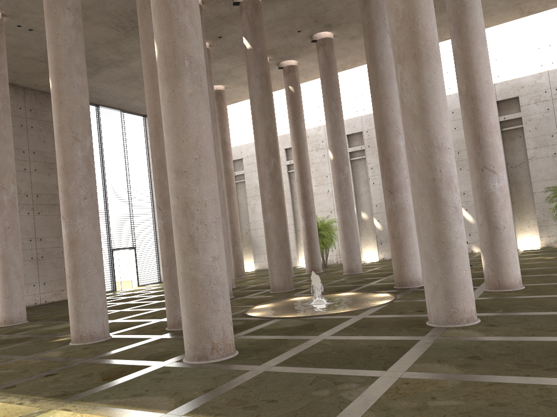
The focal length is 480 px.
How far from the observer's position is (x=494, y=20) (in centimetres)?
2170

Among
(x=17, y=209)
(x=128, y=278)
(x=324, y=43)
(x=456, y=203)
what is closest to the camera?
(x=456, y=203)

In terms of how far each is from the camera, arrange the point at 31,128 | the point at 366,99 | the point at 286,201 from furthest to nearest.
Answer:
the point at 286,201 → the point at 366,99 → the point at 31,128

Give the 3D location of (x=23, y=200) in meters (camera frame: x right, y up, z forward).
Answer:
(-11.92, 0.37, 22.56)

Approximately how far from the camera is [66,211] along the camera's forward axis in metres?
10.5

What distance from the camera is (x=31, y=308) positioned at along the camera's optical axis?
2137cm

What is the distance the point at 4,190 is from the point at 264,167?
855 centimetres

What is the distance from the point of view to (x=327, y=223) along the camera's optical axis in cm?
2621

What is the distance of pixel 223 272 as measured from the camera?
7703 mm

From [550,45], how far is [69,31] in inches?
839

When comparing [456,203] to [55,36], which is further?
[55,36]

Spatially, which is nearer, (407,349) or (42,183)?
(407,349)

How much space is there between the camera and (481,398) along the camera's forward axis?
465 centimetres

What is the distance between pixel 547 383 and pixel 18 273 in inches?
616

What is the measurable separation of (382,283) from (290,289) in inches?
121

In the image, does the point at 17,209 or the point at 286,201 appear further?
the point at 286,201

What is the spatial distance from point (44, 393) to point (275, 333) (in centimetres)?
403

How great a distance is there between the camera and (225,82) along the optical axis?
25948 mm

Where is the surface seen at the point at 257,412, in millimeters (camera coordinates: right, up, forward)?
(-214, -2097, 4940)

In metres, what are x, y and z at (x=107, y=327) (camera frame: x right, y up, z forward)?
(-3.79, -2.65, 10.71)

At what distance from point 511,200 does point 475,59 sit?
1422 cm

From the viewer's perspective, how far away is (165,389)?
617cm

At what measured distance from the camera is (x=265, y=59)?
16.9 m
